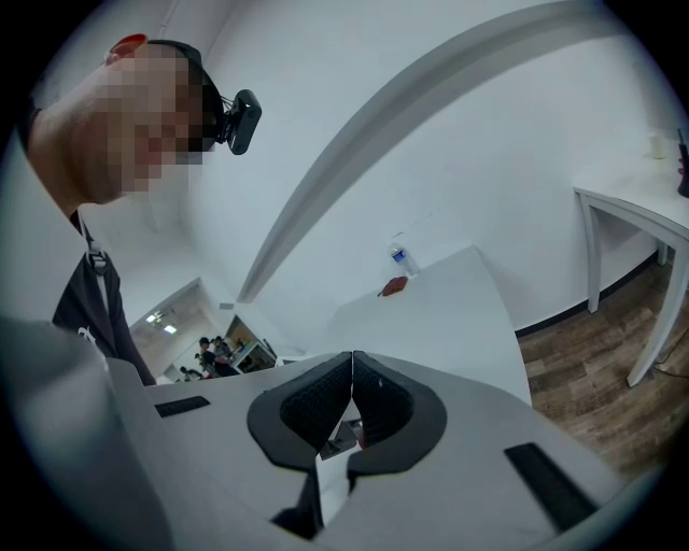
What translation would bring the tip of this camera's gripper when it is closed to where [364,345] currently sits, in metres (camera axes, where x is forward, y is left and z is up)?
(0.475, -0.074, -0.225)

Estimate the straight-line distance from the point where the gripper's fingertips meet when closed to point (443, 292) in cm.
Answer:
52.6

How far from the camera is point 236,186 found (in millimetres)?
764

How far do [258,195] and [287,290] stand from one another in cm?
77.5

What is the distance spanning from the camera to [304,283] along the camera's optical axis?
114.2 centimetres

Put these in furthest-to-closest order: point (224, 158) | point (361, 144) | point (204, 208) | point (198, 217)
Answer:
point (198, 217) > point (204, 208) > point (224, 158) > point (361, 144)

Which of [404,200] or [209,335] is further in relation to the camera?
[209,335]

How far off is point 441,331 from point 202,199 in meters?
1.73

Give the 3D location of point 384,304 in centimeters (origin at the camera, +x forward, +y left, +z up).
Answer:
(72.8, -17.6, -14.4)

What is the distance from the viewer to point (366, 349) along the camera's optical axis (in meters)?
0.56

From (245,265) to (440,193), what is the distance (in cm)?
130.1

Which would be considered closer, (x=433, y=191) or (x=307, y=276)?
(x=433, y=191)

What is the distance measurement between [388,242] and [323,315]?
809 mm

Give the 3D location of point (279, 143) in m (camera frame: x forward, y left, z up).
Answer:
(0.539, 0.277, 0.532)

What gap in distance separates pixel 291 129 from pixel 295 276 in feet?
2.90

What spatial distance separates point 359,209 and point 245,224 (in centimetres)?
69.7

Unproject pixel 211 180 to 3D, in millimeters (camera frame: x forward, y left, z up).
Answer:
(836, 926, 635)

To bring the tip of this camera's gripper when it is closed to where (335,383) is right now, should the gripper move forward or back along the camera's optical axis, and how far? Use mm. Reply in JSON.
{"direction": "back", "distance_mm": 20}

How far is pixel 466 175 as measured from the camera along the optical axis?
44.4cm

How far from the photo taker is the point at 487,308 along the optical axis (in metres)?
0.33

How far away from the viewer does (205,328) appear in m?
3.42

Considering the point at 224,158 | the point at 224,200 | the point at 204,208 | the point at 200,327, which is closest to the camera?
the point at 224,158

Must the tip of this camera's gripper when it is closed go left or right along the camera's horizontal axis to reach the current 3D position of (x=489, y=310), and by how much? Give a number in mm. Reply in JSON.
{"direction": "right", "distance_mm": 360}

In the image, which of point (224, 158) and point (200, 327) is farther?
point (200, 327)

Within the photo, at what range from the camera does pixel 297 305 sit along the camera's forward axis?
1341 millimetres

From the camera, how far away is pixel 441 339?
0.37m

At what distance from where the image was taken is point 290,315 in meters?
1.51
